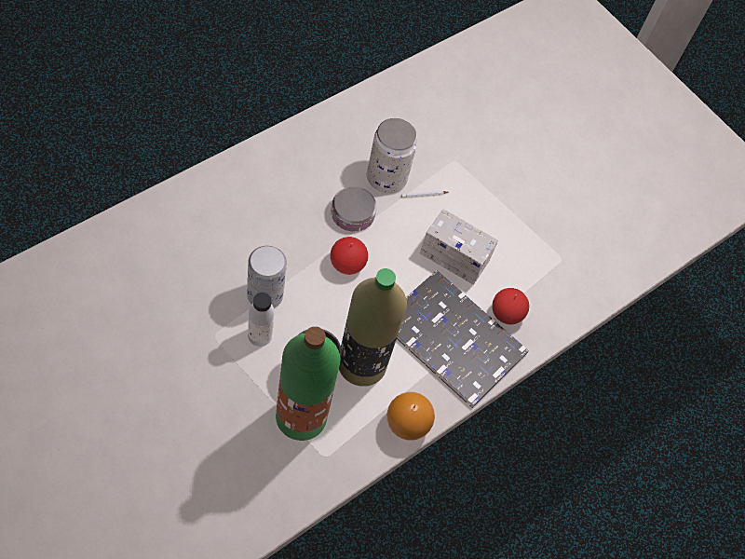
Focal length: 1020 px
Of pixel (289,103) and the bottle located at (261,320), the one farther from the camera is pixel (289,103).
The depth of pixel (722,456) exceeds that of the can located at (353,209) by 0.74 m.
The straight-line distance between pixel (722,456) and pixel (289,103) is 1.58 m.
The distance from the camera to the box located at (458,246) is 1.87 m.
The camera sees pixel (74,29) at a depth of 3.11 m.
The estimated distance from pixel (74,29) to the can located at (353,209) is 1.59 m.
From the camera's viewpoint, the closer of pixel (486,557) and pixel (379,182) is pixel (379,182).
